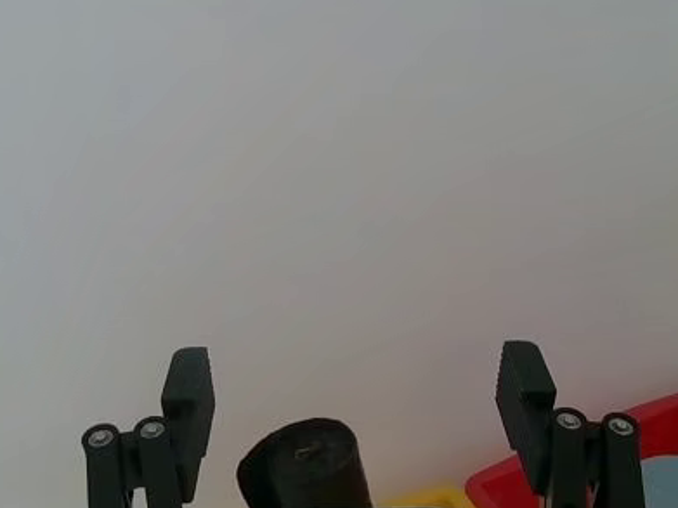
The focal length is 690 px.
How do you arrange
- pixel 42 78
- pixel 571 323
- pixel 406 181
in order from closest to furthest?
1. pixel 42 78
2. pixel 406 181
3. pixel 571 323

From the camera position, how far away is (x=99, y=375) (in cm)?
36.6

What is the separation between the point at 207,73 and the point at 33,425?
0.681ft

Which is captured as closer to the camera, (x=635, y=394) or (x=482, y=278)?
(x=482, y=278)

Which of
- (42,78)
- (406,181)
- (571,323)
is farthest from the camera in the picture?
(571,323)

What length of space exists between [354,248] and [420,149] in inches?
2.66

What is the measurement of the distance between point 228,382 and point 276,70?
174 mm

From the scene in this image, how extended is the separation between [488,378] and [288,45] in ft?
0.799

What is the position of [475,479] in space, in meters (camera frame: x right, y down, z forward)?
(0.085, 0.139, 0.416)

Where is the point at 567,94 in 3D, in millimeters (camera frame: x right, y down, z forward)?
(136, -95, 409)

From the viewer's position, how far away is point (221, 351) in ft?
1.261

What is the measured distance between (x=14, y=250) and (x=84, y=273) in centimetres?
3.5

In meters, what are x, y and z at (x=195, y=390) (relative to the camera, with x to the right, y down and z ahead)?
(-0.035, 0.033, 0.164)

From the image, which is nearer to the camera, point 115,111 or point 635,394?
point 115,111

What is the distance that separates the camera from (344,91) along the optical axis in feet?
1.208

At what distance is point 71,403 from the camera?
0.364 metres

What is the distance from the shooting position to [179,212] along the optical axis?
1.182 ft

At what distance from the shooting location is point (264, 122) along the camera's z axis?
36.1cm

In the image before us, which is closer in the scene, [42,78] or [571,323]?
[42,78]

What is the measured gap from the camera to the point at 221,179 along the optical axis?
36.3cm

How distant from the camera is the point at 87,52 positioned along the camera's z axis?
0.329 m

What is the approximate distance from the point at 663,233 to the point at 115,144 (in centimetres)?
35.4

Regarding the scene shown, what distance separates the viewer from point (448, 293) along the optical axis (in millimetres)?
422
